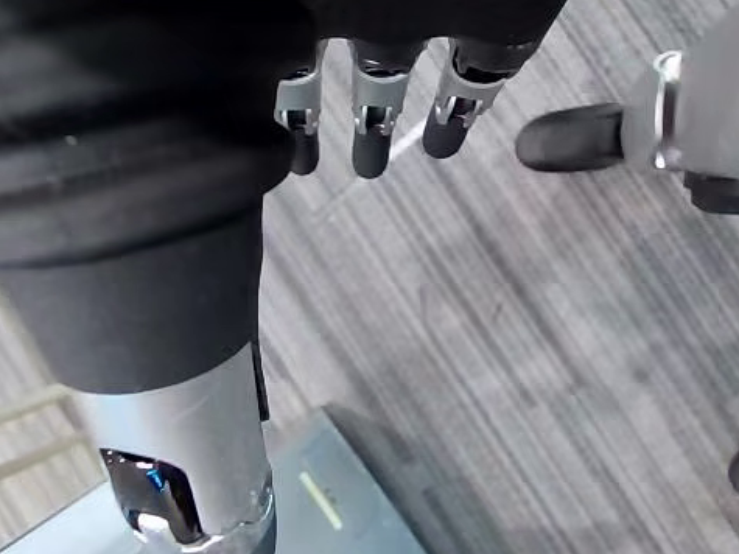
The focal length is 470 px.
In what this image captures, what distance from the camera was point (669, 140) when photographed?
1.250 ft

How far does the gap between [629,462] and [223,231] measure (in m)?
0.757

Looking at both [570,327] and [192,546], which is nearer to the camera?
[192,546]

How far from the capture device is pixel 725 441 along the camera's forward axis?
63.1 cm

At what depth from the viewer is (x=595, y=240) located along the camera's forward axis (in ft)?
2.047

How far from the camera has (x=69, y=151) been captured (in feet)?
0.178

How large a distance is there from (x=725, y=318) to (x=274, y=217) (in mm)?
608

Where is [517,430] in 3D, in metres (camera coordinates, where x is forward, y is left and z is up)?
(0.714, -0.211, -0.223)

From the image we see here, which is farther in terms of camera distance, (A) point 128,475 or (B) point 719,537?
(B) point 719,537

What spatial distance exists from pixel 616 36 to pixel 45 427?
138.2 centimetres

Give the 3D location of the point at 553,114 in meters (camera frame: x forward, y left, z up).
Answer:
(0.591, -0.215, 0.194)

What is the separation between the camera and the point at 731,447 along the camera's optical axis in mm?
631

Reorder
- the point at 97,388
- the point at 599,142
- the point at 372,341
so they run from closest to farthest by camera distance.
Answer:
the point at 97,388 < the point at 599,142 < the point at 372,341

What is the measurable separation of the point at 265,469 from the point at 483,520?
0.793m

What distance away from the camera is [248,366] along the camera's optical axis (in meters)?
0.067

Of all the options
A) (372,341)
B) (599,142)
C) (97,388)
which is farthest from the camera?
(372,341)

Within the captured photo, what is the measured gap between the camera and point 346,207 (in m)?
0.715

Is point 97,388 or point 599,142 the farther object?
point 599,142

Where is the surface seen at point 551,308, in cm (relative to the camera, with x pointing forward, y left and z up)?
(66.0, -23.8, -4.3)

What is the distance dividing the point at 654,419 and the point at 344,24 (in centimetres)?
71.0

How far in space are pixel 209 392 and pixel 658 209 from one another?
0.647 m

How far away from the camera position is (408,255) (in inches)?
27.66

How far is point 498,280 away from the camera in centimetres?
67.2
